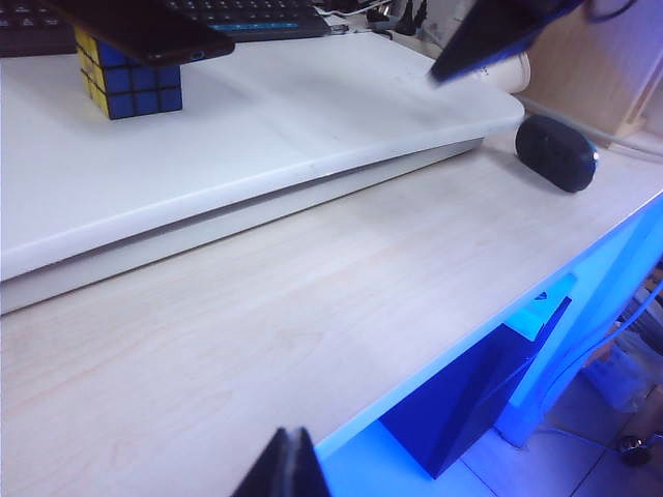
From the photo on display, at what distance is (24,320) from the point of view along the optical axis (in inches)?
10.78

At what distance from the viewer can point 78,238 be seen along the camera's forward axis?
25.9cm

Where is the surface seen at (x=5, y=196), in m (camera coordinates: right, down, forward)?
(-0.191, -0.031, 0.269)

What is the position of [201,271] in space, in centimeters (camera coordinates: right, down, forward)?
(-9.6, 1.5, 32.7)

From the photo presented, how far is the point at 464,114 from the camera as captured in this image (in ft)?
1.531

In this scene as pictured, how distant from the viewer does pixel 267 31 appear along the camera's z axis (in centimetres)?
54.1

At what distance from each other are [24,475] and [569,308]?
32.88 inches

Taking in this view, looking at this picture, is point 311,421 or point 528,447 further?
point 528,447

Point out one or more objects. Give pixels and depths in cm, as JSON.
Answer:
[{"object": "white riser", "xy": [312, 115], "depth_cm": 41.4}, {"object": "phone", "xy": [146, 25], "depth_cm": 32.7}, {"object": "wooden counter", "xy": [312, 312], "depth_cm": 31.4}, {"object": "cube", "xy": [130, 84], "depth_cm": 34.8}]

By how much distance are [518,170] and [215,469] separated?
438mm

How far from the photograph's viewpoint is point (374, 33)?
0.647m

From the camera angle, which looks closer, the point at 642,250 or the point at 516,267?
the point at 516,267

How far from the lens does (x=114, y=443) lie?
0.228m

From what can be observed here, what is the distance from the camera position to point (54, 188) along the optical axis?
28.1cm

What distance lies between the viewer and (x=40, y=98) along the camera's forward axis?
1.189 ft

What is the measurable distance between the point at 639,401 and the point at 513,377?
616mm

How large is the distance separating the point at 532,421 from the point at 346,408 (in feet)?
3.085

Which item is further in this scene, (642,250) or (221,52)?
(642,250)
